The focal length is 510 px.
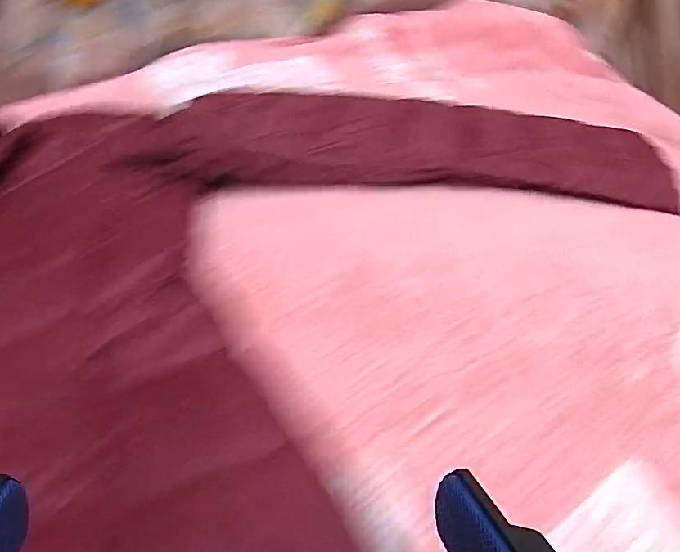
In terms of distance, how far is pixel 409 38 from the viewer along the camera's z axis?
0.65m

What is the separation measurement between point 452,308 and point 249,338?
106 millimetres

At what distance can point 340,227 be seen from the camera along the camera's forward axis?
0.31 meters

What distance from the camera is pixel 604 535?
0.16 m

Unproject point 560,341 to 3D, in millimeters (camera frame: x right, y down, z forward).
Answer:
(114, 30, 243)

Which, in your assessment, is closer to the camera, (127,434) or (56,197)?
(127,434)

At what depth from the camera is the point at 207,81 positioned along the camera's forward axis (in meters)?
0.57

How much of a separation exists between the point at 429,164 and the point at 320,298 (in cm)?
15.8

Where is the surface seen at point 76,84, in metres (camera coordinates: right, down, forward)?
(-0.364, -0.292, 0.633)

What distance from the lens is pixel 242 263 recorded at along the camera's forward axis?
284 mm

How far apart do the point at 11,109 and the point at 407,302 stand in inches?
24.50

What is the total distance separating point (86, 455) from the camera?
0.18 metres

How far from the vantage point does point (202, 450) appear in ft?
0.59

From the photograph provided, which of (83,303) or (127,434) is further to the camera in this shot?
(83,303)

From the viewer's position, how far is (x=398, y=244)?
0.993ft

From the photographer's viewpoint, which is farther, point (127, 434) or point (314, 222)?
point (314, 222)

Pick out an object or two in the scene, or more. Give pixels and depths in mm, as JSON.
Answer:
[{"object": "pink blanket", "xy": [558, 404], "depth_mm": 214}]

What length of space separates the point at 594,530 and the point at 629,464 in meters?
0.04
